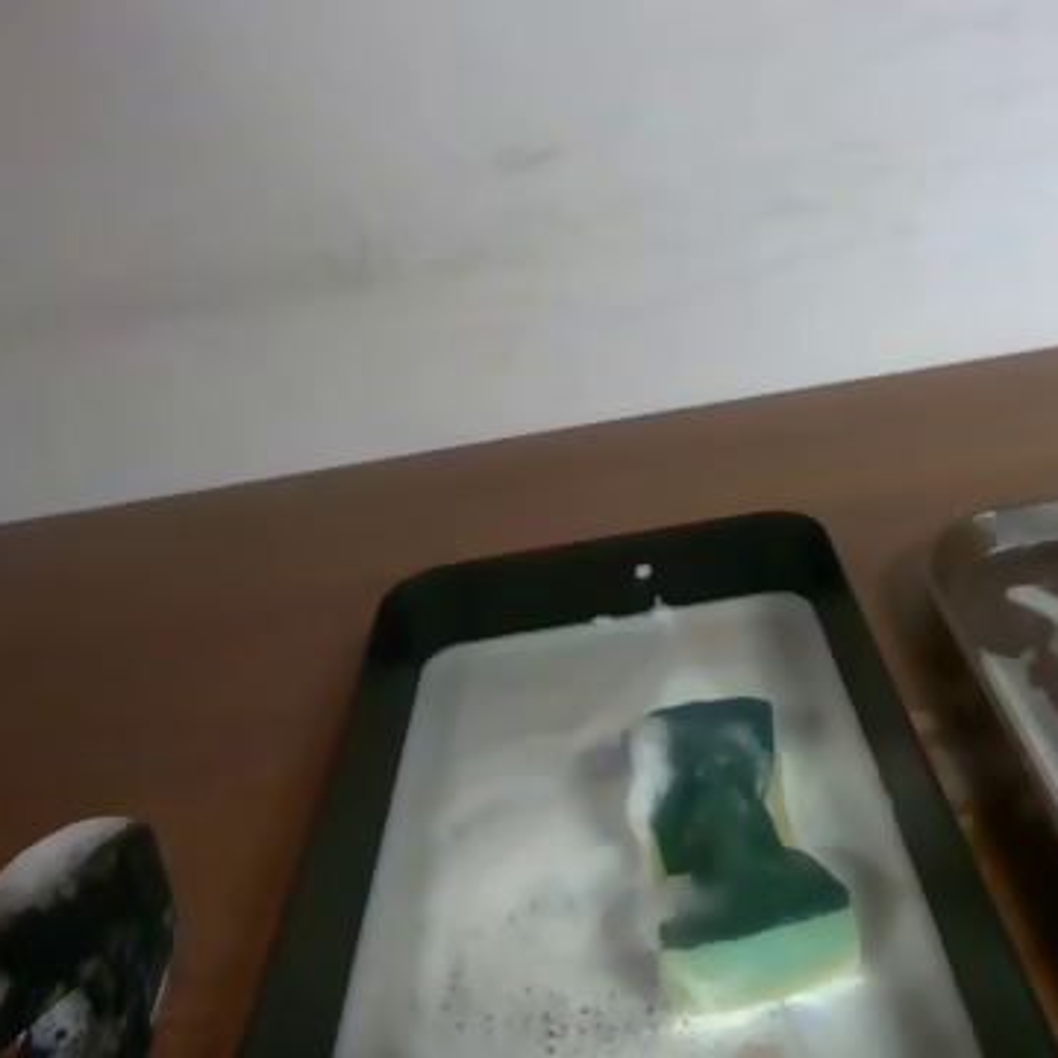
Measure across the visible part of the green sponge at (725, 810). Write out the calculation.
Real size ≈ 9.3 cm
Endpoints: (701, 703), (770, 1001)
Size in pixels = sqrt((770 - 701)^2 + (1001 - 703)^2) = 306 px
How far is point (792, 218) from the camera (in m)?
0.569
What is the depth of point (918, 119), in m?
0.544
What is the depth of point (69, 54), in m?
0.509
